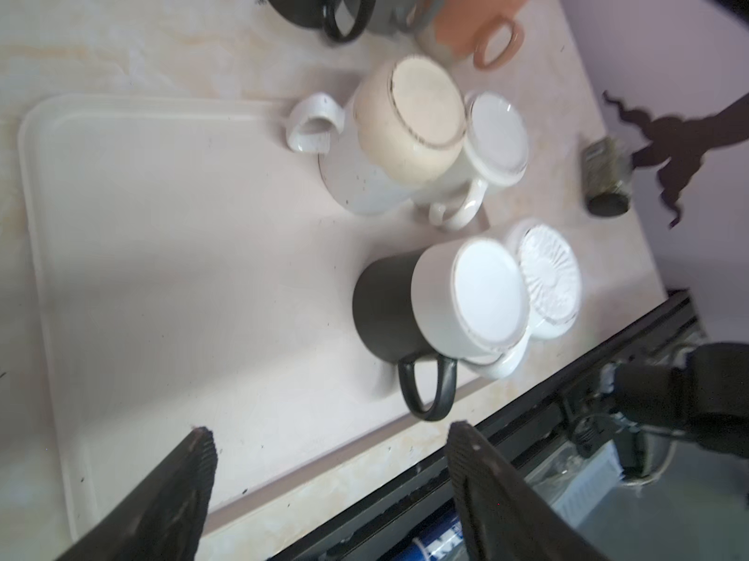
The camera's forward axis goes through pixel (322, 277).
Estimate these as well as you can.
### Locate the mug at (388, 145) relative to the gripper fingertips. Express the answer as x, y, z in centimeters on the camera axes x right, y down, z forward.
(4.0, -12.7, 11.5)

### How far is the black handle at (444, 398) from the closed-fingertip point along each camera axis (x right, y down, z forward)? Report x, y, z in centimeters, measured from the fingertips.
(7.8, 3.2, 11.7)

